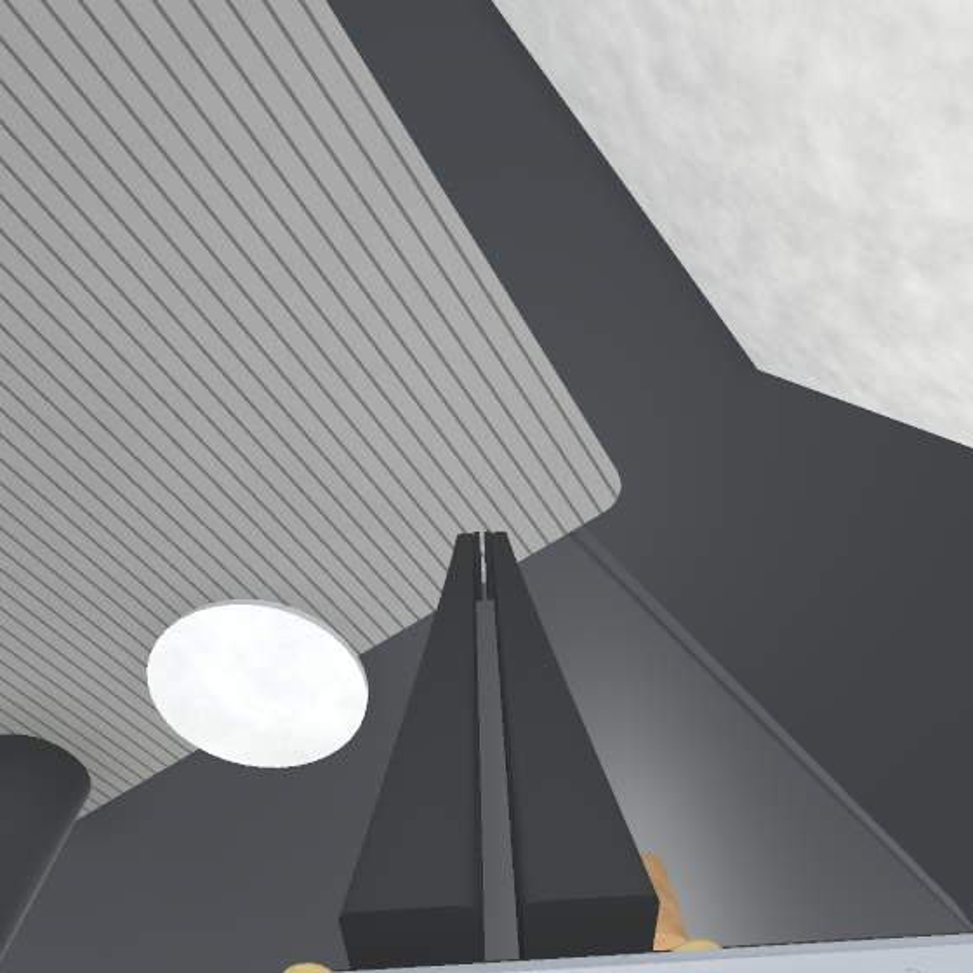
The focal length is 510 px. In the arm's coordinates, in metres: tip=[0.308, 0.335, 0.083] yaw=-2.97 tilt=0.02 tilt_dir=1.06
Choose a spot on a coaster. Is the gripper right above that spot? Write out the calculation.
Coaster: at (258, 683)
Going straight down, the gripper lands at: (480, 463)
Error right in the picture ~ -0.111 m
Error up in the picture ~ -0.106 m
Picture right, in the arm's axes = (cos(yaw), sin(yaw)) = (cos(-2.97), sin(-2.97)) = (-0.985, -0.171)
Picture up, in the arm's axes = (-sin(yaw), cos(yaw)) = (0.171, -0.985)
Move = error right * picture right + error up * picture up = -0.111 * (-0.985, -0.171) + (-0.106) * (0.171, -0.985) = (0.091, 0.123) m
Goal = tip + move = (0.308, 0.335) + (0.091, 0.123) = (0.399, 0.458) m
Length of the move = sqrt(0.091**2 + 0.123**2) = 0.153 m
Lined up (within 0.02 m)? 0.153 >= 0.02, so no
